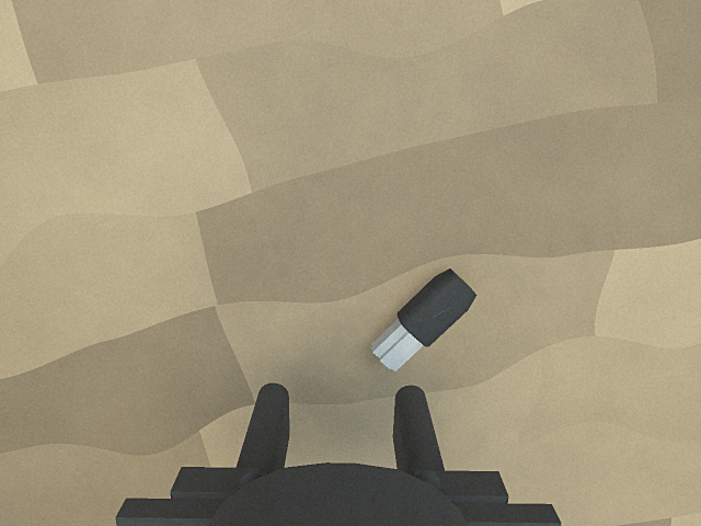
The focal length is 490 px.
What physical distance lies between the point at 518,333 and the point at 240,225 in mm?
111

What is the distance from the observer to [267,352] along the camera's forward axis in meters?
0.184

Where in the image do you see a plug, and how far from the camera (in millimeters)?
[424,319], 169 millimeters

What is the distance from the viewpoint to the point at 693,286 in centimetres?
18.4

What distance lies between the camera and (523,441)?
20.0 cm

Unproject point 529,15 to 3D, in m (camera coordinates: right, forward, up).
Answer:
(0.057, 0.155, 0.078)

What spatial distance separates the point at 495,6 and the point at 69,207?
15.5 cm

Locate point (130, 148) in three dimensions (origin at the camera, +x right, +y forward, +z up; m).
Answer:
(-0.073, 0.162, 0.038)

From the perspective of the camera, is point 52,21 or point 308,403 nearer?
point 52,21

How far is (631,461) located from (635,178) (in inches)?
4.70

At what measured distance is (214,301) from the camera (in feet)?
0.583

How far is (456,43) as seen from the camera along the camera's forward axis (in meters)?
0.156

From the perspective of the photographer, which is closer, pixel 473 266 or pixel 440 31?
pixel 440 31

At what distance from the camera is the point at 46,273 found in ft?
0.566

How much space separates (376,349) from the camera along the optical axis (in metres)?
0.175

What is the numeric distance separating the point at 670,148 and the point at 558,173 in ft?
0.129

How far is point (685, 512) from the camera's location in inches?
8.42

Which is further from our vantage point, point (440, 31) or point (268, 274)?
point (268, 274)
